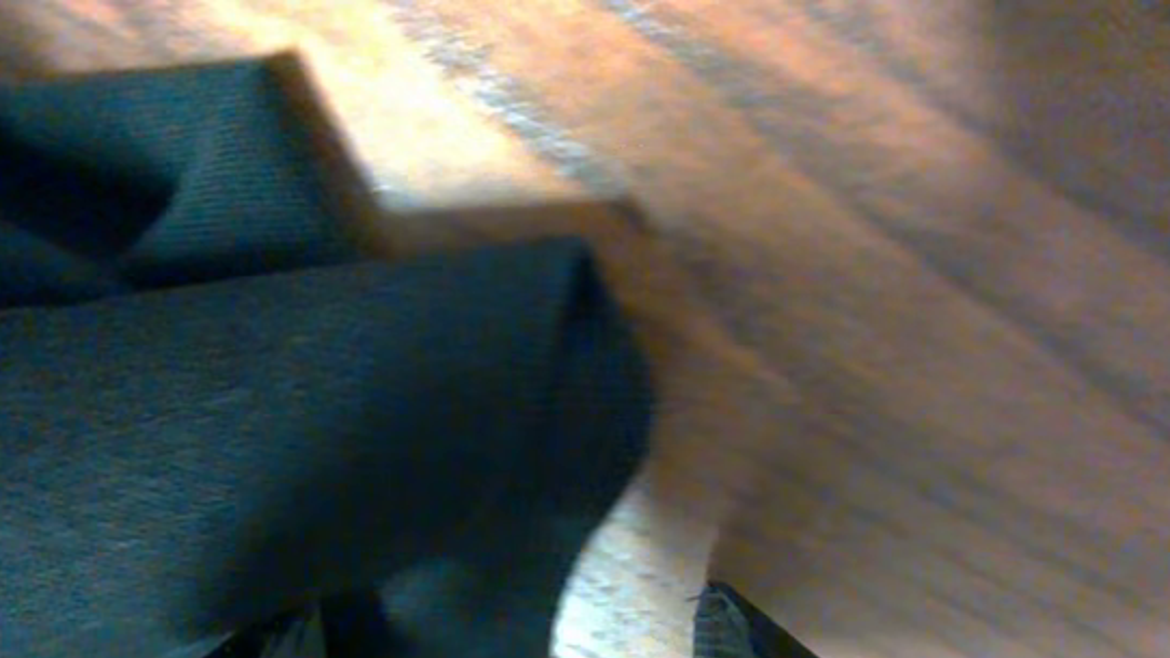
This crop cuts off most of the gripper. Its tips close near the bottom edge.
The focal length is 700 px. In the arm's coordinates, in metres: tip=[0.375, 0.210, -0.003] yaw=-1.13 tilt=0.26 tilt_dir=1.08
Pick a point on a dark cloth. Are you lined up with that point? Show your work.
Dark cloth: at (188, 423)
Where the gripper would land: (511, 616)
Offset right in the picture ~ -0.038 m
Offset up in the picture ~ 0.031 m
Picture right, in the arm's axes = (cos(yaw), sin(yaw)) = (cos(-1.13), sin(-1.13)) = (0.427, -0.904)
Picture up, in the arm's axes = (-sin(yaw), cos(yaw)) = (0.904, 0.427)
Move = offset right * picture right + offset up * picture up = -0.038 * (0.427, -0.904) + 0.031 * (0.904, 0.427) = (0.012, 0.048) m
Goal = tip + move = (0.375, 0.210) + (0.012, 0.048) = (0.387, 0.258) m
Distance to move = sqrt(0.012**2 + 0.048**2) = 0.049 m
Lined up (within 0.02 m)? 0.049 >= 0.02, so no
